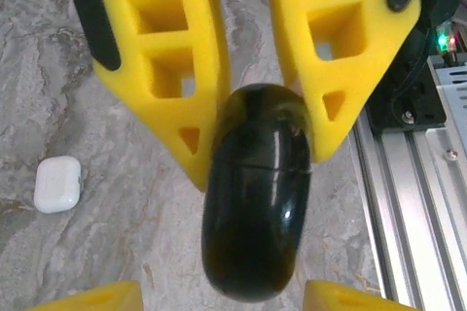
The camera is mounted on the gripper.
Tell me the width of the small white box in the real world. In cm, please. Number only.
4.4
Work out how far the small white box is from the camera's viewpoint. In cm, please. Number only.
37.6
